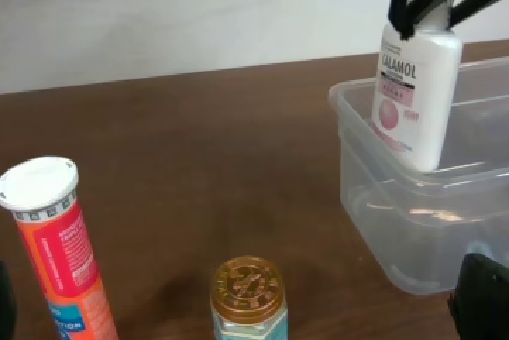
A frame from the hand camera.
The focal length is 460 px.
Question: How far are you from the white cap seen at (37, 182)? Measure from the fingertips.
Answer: I estimate 13.3 cm.

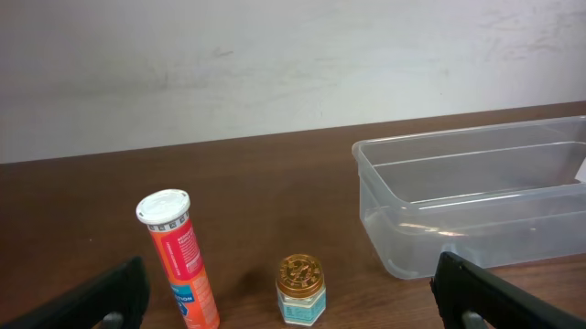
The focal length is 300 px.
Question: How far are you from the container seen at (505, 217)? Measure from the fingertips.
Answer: I estimate 26.1 cm.

